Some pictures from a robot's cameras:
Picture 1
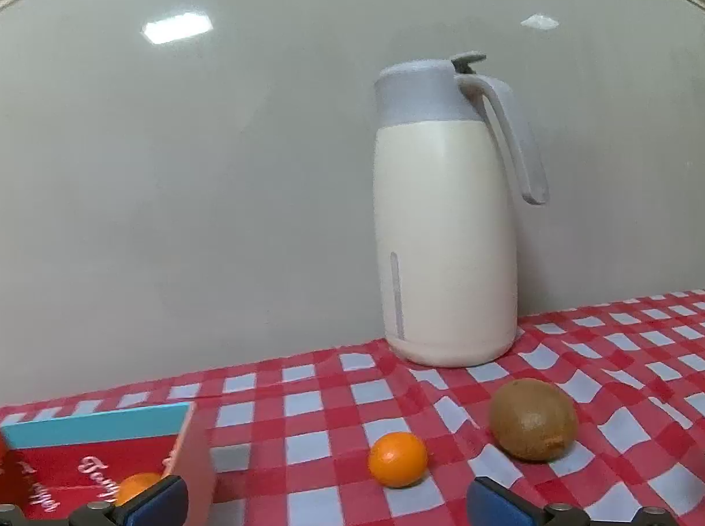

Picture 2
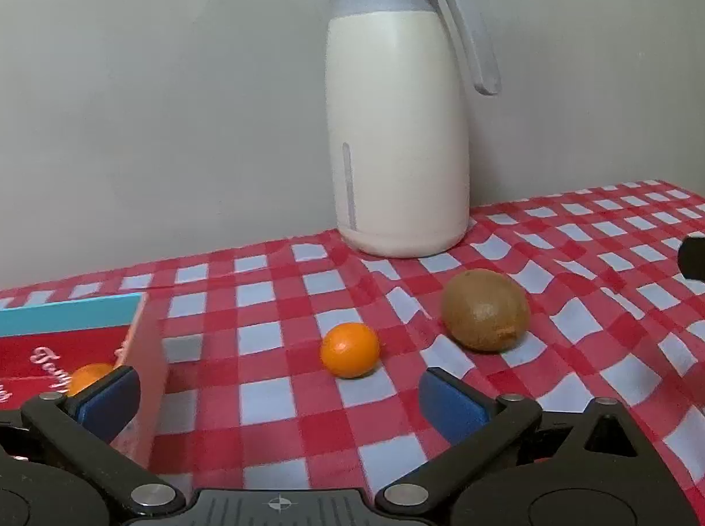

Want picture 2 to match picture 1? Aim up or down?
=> up
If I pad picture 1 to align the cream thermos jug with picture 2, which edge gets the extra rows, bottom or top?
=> bottom
